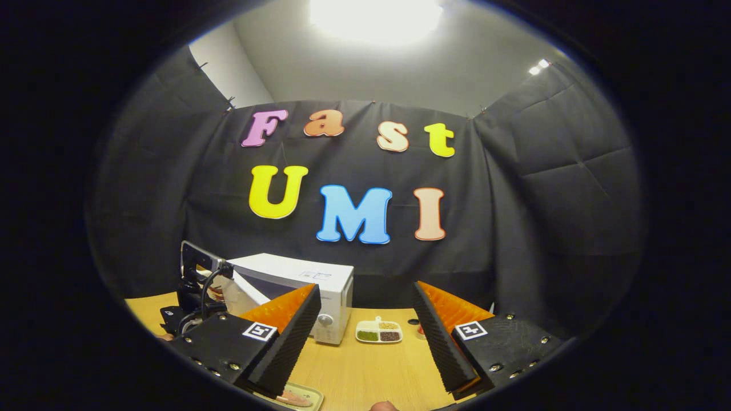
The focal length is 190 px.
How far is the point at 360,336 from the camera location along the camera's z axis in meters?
0.433

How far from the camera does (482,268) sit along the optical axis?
770 millimetres

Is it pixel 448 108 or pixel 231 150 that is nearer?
pixel 231 150

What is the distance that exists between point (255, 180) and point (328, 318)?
871 millimetres

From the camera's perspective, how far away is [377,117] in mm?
1011

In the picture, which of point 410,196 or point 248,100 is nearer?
point 410,196

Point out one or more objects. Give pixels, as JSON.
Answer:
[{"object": "oven", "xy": [302, 279]}, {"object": "desk", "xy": [365, 365]}]

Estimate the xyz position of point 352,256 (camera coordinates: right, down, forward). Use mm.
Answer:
(-67, 253, 826)

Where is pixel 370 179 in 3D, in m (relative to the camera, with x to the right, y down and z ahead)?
(0.016, -0.167, 0.906)

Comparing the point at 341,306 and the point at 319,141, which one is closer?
the point at 341,306

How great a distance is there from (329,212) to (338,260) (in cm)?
26.3

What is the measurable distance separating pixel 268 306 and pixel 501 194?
103.6cm

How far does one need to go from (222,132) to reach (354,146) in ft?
3.311

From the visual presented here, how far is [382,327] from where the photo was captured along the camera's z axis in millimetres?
490

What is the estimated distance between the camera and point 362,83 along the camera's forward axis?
193.8cm

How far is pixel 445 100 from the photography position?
6.444 feet

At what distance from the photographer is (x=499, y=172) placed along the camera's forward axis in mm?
802

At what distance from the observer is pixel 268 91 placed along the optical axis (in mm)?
1971
